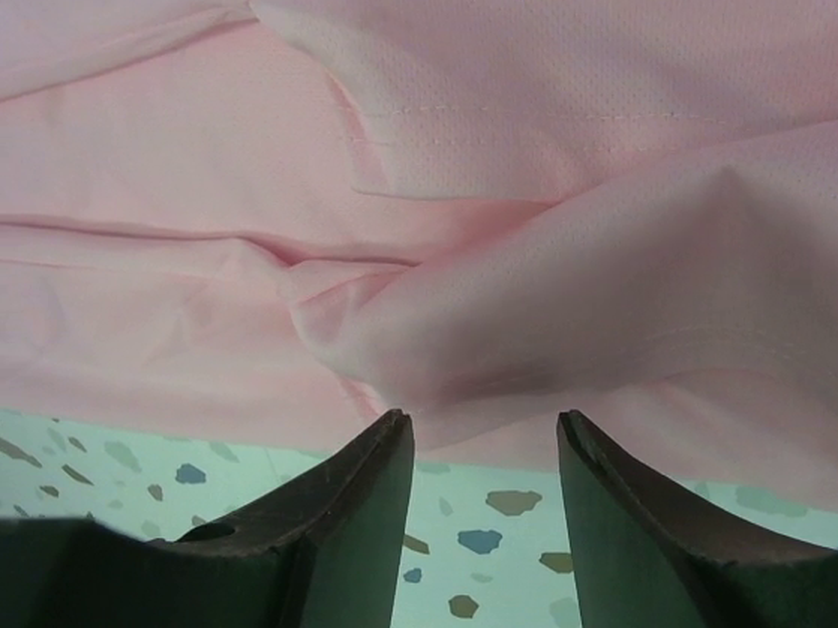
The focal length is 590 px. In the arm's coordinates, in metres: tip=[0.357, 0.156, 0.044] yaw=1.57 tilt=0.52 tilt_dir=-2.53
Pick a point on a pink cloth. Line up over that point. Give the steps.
Pink cloth: pixel (299, 209)
Spot straight below the gripper: (503, 390)
Error right in the picture ≈ -0.069 m
Error up in the picture ≈ 0.043 m
Picture right, in the arm's axes = (cos(yaw), sin(yaw)) = (cos(1.57), sin(1.57)) = (0.001, 1.000)
Picture up, in the arm's axes = (-sin(yaw), cos(yaw)) = (-1.000, 0.001)
Move = error right × picture right + error up × picture up = -0.069 × (0.001, 1.000) + 0.043 × (-1.000, 0.001) = (-0.043, -0.069) m
Goal = tip + move = (0.357, 0.156) + (-0.043, -0.069) = (0.314, 0.087) m
Distance to move = √((-0.043)² + (-0.069)²) = 0.081 m
Lined up before moving (within 0.02 m)? 0.081 ≥ 0.02, so no
